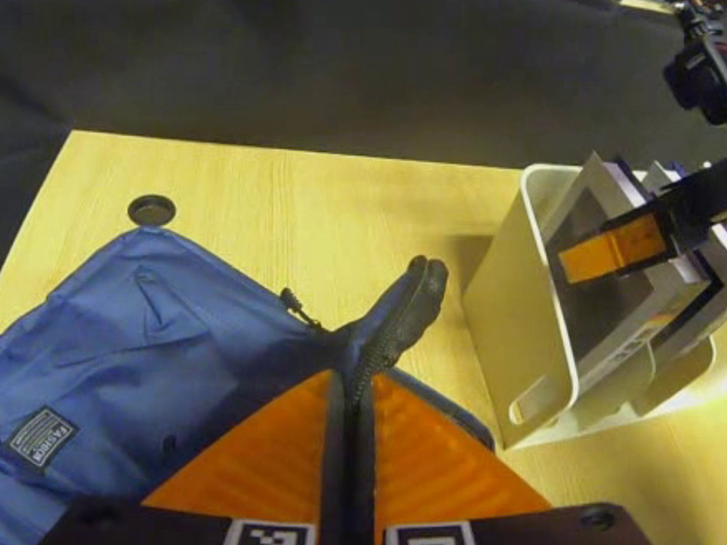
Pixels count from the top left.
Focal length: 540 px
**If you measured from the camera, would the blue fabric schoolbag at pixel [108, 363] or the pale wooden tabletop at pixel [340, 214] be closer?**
The blue fabric schoolbag, by the look of it.

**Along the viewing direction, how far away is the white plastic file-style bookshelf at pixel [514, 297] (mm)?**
I'd say 481 mm.

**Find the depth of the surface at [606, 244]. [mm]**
I'd estimate 325 mm.

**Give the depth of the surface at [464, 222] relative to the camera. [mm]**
The surface at [464, 222] sits about 665 mm away.

